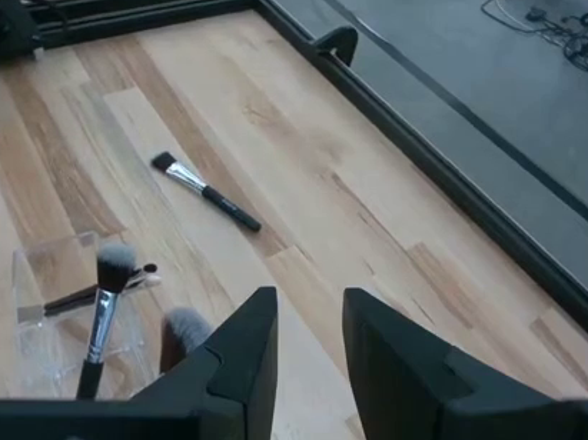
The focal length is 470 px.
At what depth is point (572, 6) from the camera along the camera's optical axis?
300.0 cm

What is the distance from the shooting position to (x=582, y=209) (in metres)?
1.980

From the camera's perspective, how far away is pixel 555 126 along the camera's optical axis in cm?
225.0

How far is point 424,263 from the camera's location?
1.448ft

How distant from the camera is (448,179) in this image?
49.9 cm

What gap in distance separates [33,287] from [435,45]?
253.1 centimetres

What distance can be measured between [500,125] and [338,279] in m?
2.040

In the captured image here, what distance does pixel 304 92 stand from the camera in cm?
56.7

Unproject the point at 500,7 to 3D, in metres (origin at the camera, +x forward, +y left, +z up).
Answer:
(2.864, -1.234, 1.278)

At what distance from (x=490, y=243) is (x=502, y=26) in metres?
2.727

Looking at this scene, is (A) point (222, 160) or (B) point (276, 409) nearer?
(B) point (276, 409)

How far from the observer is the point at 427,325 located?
15.77 inches

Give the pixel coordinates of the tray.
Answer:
[72, 286]

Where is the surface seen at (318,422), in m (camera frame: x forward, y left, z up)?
(0.333, -0.017, -0.145)

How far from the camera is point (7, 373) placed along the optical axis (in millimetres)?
309

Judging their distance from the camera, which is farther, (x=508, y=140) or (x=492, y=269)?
(x=508, y=140)

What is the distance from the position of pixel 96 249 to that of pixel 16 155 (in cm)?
13.7

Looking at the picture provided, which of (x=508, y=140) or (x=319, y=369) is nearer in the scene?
(x=319, y=369)
